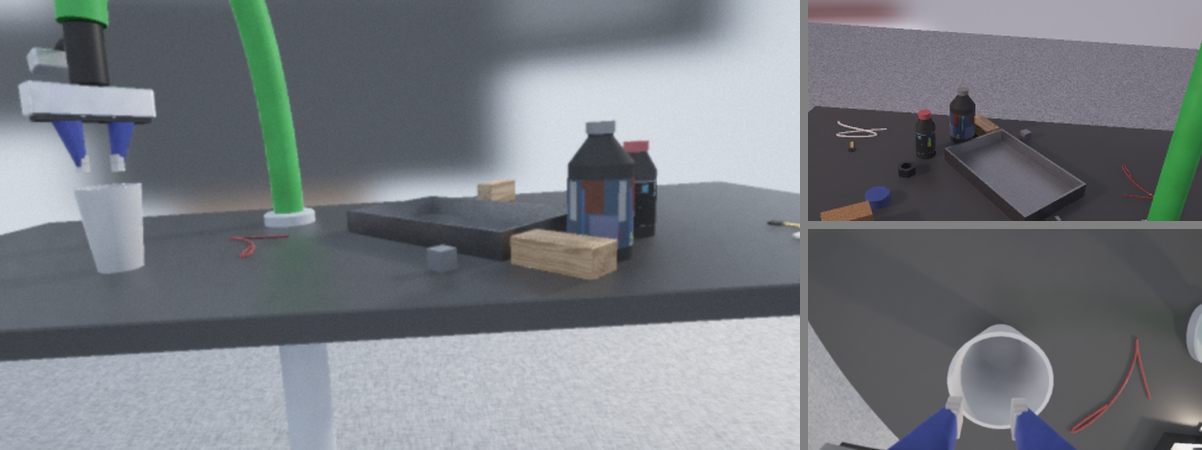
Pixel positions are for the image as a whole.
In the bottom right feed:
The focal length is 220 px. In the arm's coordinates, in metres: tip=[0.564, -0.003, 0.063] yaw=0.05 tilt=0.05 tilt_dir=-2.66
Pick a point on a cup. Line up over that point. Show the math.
Cup: pixel (999, 375)
Spot straight below the gripper: (993, 355)
Gap right in the image ≈ 0.007 m
Gap up in the image ≈ -0.015 m
Image right, in the arm's axes = (cos(yaw), sin(yaw)) = (cos(0.05), sin(0.05)) = (0.999, 0.050)
Image up, in the arm's axes = (-sin(yaw), cos(yaw)) = (-0.050, 0.999)
Move = gap right · image right + gap up · image up = 0.007 · (0.999, 0.050) + (-0.015) · (-0.050, 0.999) = (0.008, -0.015) m
Target = tip + move = (0.564, -0.003) + (0.008, -0.015) = (0.572, -0.018) m
Distance to move = √(0.008² + (-0.015)²) = 0.017 m
Lined up to begin with (within 0.02 m)? 0.017 < 0.02, so yes
